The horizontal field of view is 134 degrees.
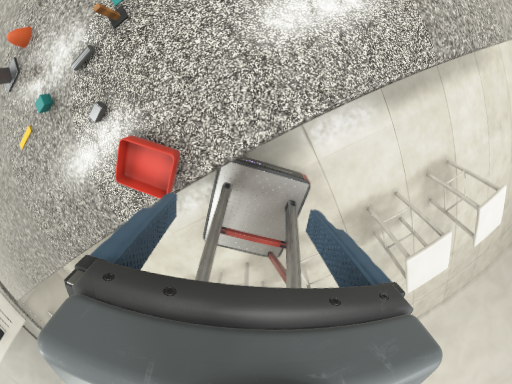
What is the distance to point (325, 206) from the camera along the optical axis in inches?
58.65

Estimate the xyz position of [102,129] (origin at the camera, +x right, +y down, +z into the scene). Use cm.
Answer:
(-37.9, -15.4, 43.3)

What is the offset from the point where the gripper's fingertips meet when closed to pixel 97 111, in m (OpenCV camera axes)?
(-0.355, -0.207, 0.183)

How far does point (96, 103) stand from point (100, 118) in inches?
1.59

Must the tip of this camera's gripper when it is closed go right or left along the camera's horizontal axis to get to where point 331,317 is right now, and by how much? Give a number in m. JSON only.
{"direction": "right", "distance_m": 0.037}

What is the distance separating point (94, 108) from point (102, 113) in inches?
0.97

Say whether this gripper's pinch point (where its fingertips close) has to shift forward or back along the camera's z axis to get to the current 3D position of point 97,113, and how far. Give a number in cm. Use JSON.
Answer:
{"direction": "forward", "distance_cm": 18.5}

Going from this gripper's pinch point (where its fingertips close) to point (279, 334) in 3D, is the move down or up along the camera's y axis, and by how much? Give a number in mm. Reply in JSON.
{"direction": "down", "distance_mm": 20}

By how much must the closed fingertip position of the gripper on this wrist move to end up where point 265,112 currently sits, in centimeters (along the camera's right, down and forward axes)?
(3.1, -18.3, 22.1)

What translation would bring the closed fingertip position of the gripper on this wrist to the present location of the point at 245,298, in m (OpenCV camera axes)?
(0.009, 0.015, -0.139)

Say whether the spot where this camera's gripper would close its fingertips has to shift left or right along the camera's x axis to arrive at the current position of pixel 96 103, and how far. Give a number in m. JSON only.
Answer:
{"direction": "left", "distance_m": 0.356}

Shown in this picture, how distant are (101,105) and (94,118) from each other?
0.04 m

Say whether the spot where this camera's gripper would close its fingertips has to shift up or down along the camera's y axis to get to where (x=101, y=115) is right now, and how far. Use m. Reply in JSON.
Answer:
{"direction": "up", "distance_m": 0.202}

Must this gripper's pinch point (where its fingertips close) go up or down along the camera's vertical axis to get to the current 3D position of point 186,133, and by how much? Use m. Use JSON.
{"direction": "up", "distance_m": 0.147}

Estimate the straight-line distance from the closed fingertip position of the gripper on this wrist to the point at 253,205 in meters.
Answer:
1.07

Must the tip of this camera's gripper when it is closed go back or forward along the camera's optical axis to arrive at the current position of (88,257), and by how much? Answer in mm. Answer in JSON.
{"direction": "back", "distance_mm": 128}

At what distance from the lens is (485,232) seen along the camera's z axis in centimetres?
86.5

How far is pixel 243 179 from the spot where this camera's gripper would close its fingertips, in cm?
100.4

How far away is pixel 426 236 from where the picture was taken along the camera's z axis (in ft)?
5.36

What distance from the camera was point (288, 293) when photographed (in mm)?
73
